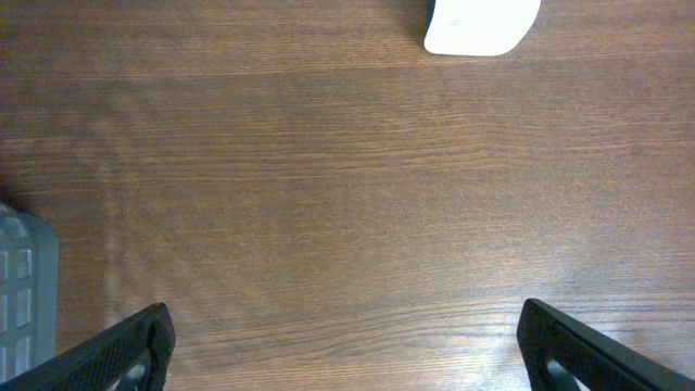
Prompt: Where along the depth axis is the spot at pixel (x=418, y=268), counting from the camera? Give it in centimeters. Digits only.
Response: 34.0

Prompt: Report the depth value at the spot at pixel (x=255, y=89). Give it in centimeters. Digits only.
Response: 34.8

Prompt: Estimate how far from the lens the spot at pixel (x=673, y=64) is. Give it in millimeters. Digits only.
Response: 369

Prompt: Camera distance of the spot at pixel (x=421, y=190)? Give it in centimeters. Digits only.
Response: 34.7

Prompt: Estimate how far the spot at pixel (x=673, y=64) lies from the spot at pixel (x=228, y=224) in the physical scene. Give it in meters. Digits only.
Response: 0.488

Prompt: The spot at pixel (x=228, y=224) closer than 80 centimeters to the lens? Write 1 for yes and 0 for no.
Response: 1

